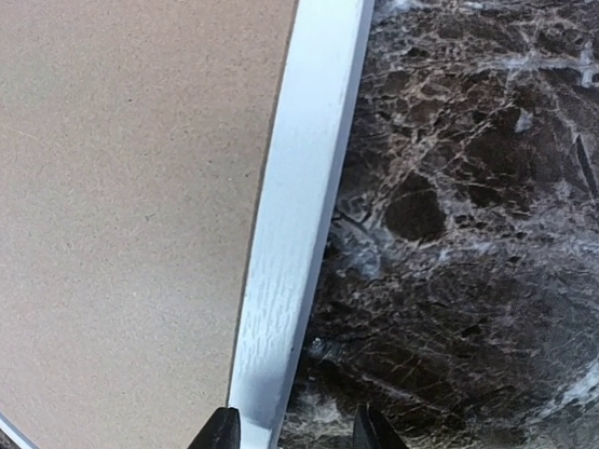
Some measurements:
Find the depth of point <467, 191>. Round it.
9 cm

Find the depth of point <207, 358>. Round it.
12 cm

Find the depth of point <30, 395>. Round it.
17 cm

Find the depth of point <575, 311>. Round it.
8 cm

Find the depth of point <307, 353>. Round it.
11 cm

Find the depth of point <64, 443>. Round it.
16 cm

